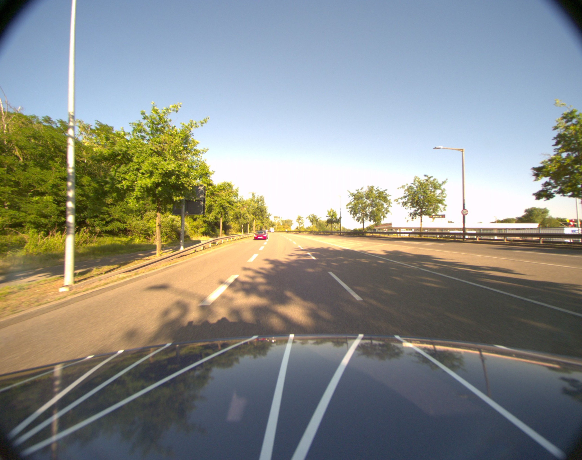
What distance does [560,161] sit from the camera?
11549mm

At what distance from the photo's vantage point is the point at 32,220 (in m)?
12.0

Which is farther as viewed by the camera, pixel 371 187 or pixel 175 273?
pixel 371 187

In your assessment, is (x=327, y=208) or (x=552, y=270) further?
(x=327, y=208)

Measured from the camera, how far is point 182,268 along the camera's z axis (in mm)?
9479

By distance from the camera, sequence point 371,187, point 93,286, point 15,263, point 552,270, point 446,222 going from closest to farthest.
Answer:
point 93,286, point 552,270, point 15,263, point 371,187, point 446,222

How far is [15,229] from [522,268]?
89.8ft

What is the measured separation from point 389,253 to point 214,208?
19394 millimetres

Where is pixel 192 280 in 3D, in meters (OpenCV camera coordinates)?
(-3.46, 1.69, 7.12)

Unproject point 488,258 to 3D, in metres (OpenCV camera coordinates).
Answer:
(9.27, 1.25, 9.64)

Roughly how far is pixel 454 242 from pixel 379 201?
1610 cm

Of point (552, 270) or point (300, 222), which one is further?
point (300, 222)

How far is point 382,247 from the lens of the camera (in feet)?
52.4

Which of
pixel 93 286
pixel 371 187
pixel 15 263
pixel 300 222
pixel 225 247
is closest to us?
pixel 93 286

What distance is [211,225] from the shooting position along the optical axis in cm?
3489

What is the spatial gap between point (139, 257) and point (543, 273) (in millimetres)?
17634

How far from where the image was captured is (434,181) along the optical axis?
22174 mm

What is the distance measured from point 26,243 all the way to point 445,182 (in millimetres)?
33963

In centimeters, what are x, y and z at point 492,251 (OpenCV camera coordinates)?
(1185, 115, 1209)

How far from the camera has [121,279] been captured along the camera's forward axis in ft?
22.3

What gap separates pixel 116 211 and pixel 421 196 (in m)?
30.5

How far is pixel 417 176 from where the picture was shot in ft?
82.2

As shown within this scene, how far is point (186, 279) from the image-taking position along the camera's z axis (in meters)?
7.37
